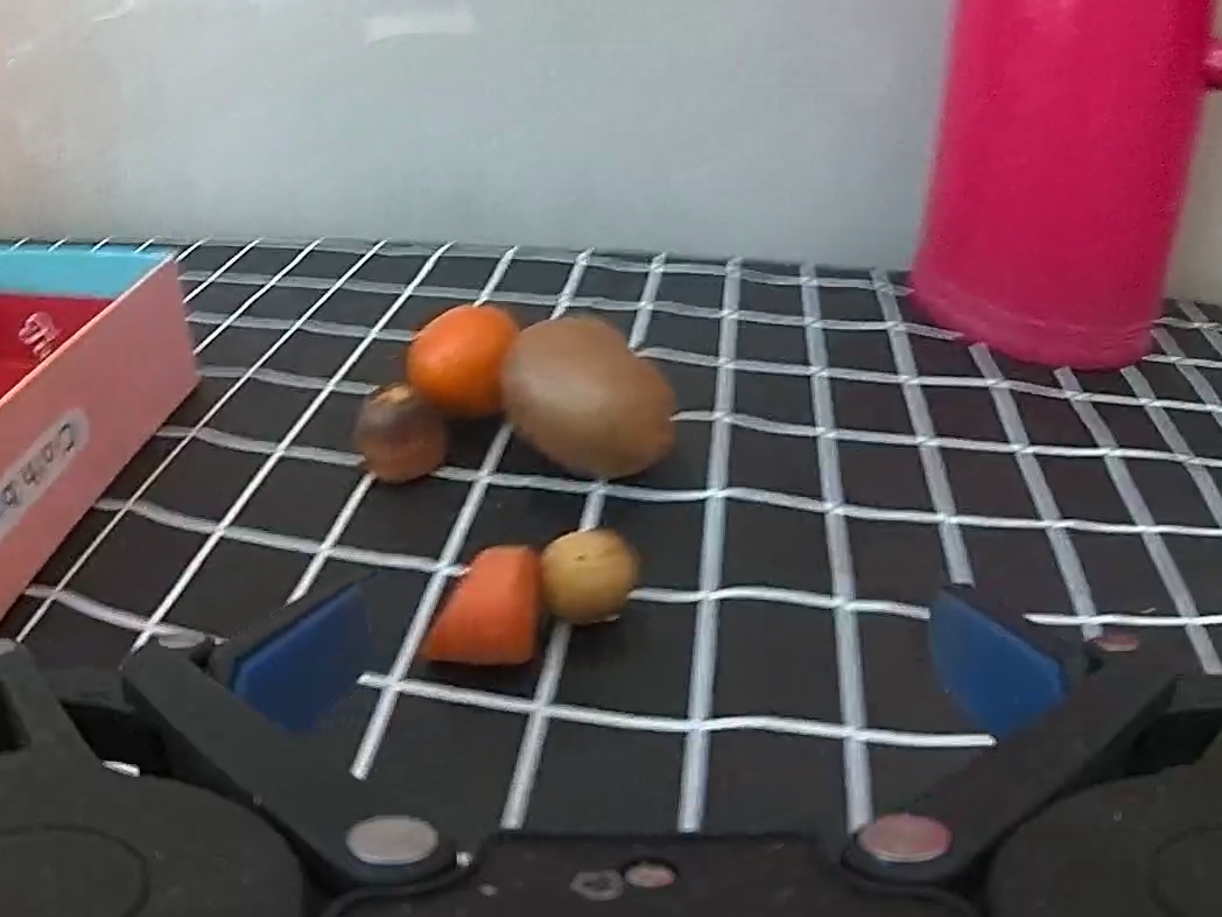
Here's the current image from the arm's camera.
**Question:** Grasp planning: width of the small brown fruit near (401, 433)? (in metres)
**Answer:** Approximately 0.032 m.

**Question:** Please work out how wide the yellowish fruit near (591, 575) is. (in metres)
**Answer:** I'd say 0.026 m.

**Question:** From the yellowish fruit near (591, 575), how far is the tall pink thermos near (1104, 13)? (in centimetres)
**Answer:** The distance is about 30.5 cm.

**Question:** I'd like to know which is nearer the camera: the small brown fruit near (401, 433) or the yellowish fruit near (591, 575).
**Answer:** It's the yellowish fruit.

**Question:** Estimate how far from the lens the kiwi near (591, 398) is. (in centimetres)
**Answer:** Roughly 26.9 cm from the viewpoint.

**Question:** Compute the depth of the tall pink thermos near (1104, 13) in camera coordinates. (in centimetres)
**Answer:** Close to 30.7 cm.

